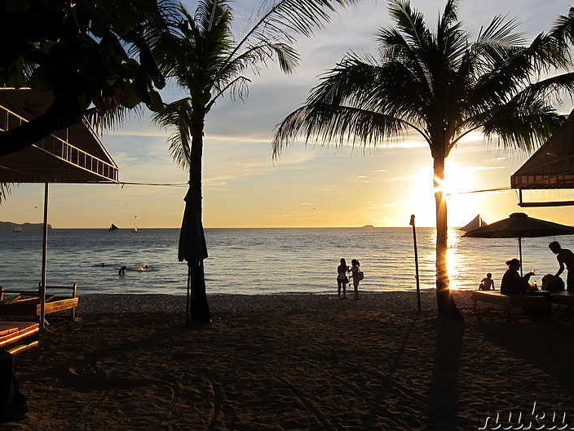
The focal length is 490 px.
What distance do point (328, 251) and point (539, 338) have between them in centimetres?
6271

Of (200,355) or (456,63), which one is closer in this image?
(200,355)

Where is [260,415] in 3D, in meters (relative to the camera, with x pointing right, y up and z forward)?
(-0.25, -1.92, 4.74)

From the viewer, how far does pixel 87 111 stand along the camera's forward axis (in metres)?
10.1

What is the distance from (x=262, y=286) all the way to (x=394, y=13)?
793 inches

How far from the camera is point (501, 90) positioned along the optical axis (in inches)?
388

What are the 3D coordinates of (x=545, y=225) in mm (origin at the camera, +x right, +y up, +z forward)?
(5772, -228, 10875)

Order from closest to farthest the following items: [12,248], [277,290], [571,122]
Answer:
1. [571,122]
2. [277,290]
3. [12,248]

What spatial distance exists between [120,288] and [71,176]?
778 inches

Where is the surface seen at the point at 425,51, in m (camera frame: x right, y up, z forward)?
(2.84, 3.37, 10.03)

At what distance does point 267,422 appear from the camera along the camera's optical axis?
4543mm

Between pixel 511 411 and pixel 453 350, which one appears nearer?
pixel 511 411

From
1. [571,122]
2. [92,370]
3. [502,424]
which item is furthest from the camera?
[571,122]

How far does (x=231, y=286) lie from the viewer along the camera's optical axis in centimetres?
2800

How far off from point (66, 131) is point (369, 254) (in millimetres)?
58554

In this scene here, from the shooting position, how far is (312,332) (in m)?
8.94

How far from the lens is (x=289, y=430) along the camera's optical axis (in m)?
4.35

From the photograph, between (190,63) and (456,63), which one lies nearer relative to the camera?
(190,63)

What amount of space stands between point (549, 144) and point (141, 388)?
27.8 ft

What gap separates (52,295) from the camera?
10.2m

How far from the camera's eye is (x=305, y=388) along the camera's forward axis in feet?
18.3

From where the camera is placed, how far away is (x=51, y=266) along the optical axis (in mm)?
44785

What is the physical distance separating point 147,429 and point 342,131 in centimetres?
807
